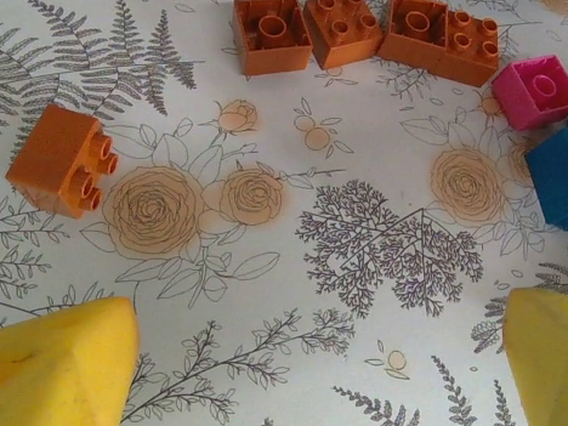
Query: In terms of the image's left and right, which way does the magenta brick near (534, 91) go to reach the orange brick near (66, 155)?
[A] left
[B] right
Result: A
Query: Image-space vertical direction of the magenta brick near (534, 91) relative to the orange brick near (66, 155): up or down?
[A] down
[B] up
Result: B
Query: Is the magenta brick near (534, 91) narrow enough for the jaws at an opening of 6.5 cm?
[A] No
[B] Yes
Result: B
Query: In this wrist-camera image, is the orange brick near (66, 155) closer to the camera than the magenta brick near (534, 91) or farther from it?
[A] farther
[B] closer
Result: B
